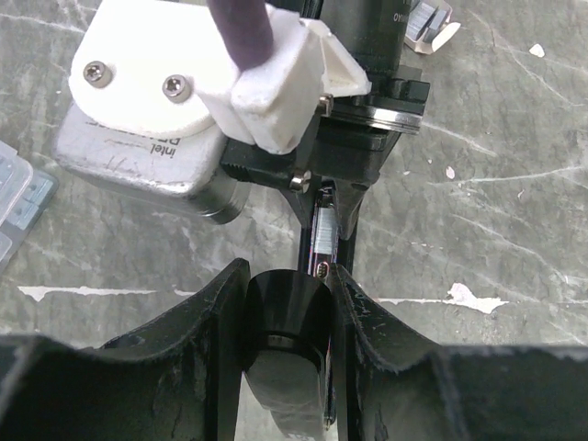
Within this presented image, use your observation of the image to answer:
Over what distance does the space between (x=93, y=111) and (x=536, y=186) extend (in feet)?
0.860

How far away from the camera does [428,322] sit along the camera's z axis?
248mm

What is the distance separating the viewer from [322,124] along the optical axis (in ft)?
0.423

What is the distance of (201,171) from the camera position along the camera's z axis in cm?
8.1

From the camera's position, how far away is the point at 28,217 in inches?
11.16

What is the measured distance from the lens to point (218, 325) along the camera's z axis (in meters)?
0.095

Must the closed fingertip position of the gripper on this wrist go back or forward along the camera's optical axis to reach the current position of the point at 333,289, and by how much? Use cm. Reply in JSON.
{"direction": "back", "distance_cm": 2.2}

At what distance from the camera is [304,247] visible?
0.854ft

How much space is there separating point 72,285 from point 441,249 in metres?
0.253

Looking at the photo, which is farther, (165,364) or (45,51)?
(45,51)

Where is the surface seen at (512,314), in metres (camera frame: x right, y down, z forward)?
(0.137, 0.059, 0.243)

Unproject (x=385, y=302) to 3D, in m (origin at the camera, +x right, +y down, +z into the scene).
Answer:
(0.059, 0.053, 0.253)

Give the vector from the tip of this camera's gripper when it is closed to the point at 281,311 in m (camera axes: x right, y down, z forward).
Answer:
(-0.002, 0.009, -0.032)

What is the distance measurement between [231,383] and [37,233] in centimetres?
24.6

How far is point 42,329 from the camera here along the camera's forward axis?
277 millimetres

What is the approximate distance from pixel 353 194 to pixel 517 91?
165 mm

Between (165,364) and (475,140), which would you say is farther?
(475,140)

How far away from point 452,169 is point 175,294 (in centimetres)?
20.4

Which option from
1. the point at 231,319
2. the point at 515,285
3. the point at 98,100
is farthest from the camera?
the point at 515,285

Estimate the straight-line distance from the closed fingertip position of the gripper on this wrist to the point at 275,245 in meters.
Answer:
0.118

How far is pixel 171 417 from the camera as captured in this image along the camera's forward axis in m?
0.064

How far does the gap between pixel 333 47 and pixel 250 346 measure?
85 mm

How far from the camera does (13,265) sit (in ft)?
0.942

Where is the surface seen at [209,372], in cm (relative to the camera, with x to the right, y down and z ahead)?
(-1.9, 3.3, 8.7)

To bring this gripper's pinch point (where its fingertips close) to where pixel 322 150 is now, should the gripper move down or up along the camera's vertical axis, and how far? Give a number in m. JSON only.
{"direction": "up", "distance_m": 0.042}

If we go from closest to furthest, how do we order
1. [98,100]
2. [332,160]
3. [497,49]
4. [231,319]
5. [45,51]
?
1. [98,100]
2. [231,319]
3. [332,160]
4. [497,49]
5. [45,51]

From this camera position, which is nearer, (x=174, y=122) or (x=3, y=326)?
(x=174, y=122)
